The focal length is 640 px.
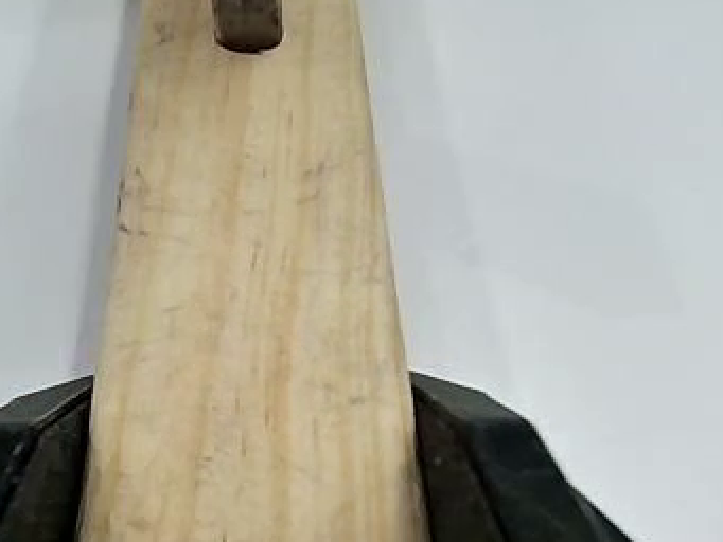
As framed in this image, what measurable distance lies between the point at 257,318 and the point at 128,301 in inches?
0.75

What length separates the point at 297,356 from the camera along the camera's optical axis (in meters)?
0.087

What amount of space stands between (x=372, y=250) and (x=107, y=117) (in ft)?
0.280

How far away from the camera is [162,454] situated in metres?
0.077

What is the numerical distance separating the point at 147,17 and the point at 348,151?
48mm

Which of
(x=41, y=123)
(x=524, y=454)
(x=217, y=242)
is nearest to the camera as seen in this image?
(x=524, y=454)

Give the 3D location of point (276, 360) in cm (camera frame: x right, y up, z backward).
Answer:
(-1.1, -1.2, -8.6)

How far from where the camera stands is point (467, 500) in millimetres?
67

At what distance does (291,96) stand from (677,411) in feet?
0.285

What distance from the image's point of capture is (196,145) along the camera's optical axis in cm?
10.7

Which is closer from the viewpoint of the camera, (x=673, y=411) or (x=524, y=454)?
(x=524, y=454)

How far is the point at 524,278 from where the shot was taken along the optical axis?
0.440 ft

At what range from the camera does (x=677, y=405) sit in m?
0.122

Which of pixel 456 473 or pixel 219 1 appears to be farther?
pixel 219 1

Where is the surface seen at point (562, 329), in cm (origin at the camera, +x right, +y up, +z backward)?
(3.7, -1.1, -12.8)

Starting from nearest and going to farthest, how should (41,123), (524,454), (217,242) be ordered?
(524,454)
(217,242)
(41,123)

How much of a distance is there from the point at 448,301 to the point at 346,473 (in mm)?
56

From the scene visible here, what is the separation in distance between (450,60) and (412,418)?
113 millimetres

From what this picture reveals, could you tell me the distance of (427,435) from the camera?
0.262 feet

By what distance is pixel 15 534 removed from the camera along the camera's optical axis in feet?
0.186

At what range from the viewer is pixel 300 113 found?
11.3 centimetres

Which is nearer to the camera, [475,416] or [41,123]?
[475,416]

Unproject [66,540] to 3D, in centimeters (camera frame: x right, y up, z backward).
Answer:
(-3.4, -3.1, -6.8)
